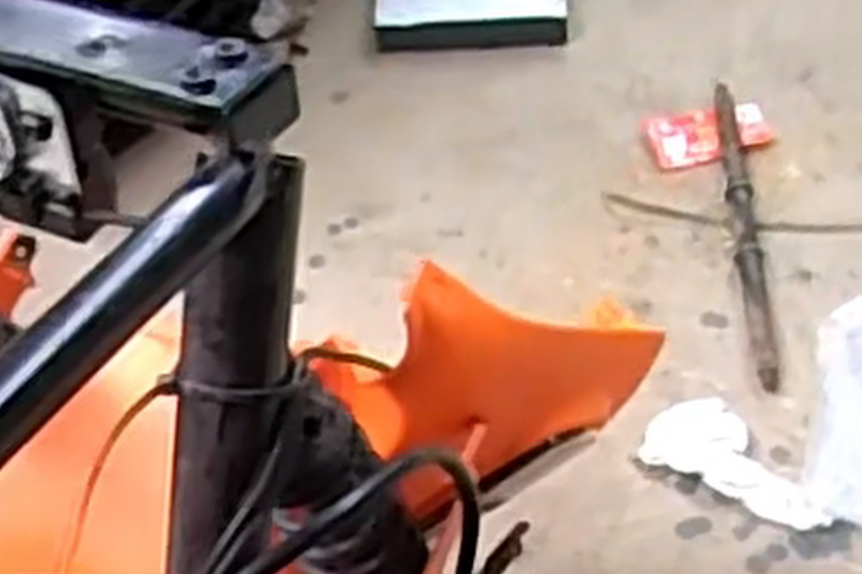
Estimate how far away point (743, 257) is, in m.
0.984
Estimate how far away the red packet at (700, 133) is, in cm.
105.9
